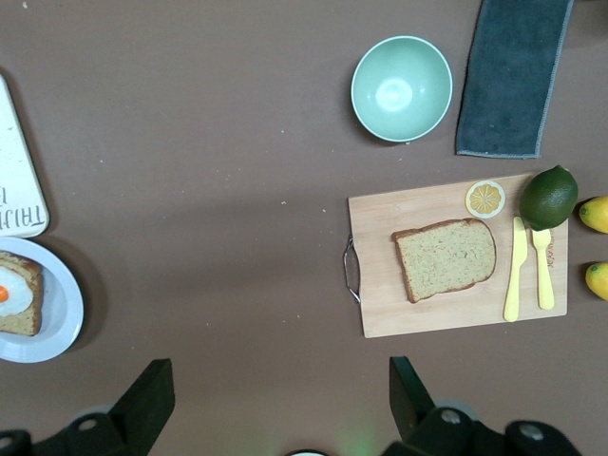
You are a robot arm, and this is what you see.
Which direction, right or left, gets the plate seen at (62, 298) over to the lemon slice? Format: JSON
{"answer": "right"}

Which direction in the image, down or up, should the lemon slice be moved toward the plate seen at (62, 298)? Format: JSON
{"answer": "down"}

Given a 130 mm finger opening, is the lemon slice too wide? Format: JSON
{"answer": false}

